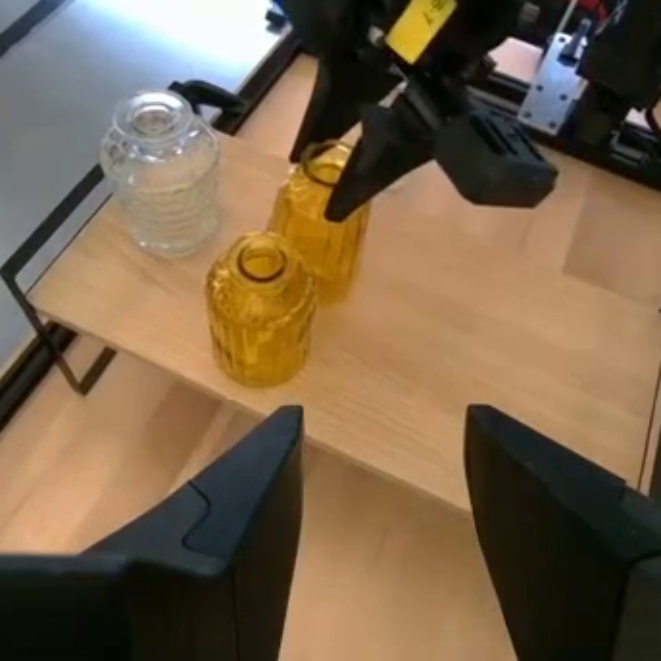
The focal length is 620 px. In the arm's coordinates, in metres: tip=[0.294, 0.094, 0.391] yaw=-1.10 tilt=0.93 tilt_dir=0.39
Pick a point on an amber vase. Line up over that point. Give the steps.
Amber vase: pixel (262, 283)
Where the gripper would land: (283, 650)
Gap right in the picture ≈ -0.028 m
Gap up in the picture ≈ 0.149 m
Picture right, in the arm's axes = (cos(yaw), sin(yaw)) = (cos(-1.10), sin(-1.10)) = (0.454, -0.891)
Picture up, in the arm's axes = (-sin(yaw), cos(yaw)) = (0.891, 0.454)
Move = gap right × picture right + gap up × picture up = -0.028 × (0.454, -0.891) + 0.149 × (0.891, 0.454) = (0.120, 0.093) m
New position = tip + move = (0.294, 0.094) + (0.120, 0.093) = (0.414, 0.187) m
Length of the move = √(0.120² + 0.093²) = 0.152 m
Already lined up (within 0.02 m)? 0.152 ≥ 0.02, so no
